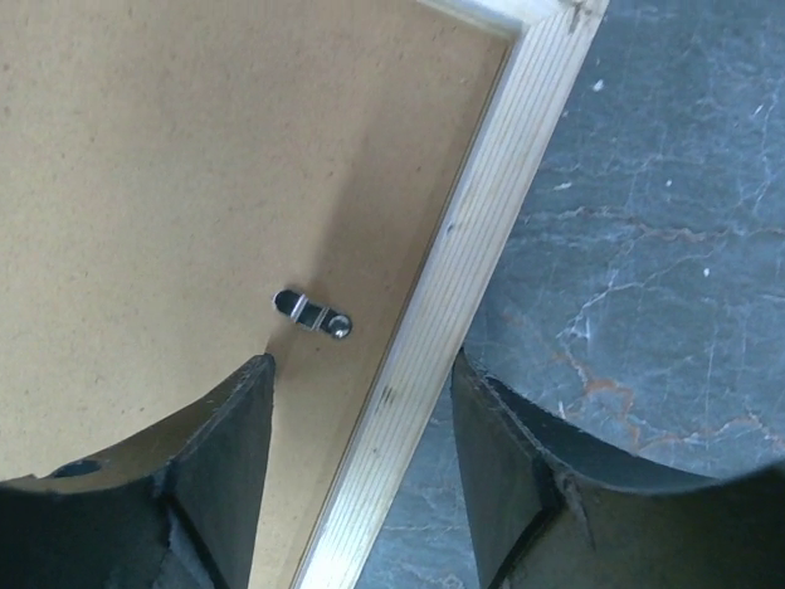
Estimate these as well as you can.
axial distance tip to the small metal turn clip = 11 millimeters
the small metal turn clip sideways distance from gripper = Left 12 millimeters
